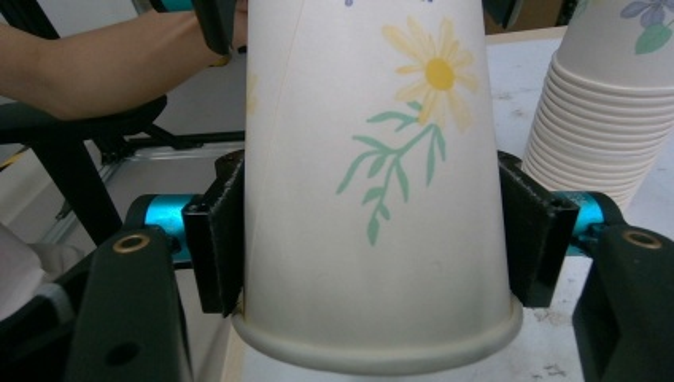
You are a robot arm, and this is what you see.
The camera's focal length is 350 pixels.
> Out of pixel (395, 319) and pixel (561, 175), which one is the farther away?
Pixel (561, 175).
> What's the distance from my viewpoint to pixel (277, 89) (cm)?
7.5 centimetres.
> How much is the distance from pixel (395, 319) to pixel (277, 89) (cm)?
5.3 centimetres.
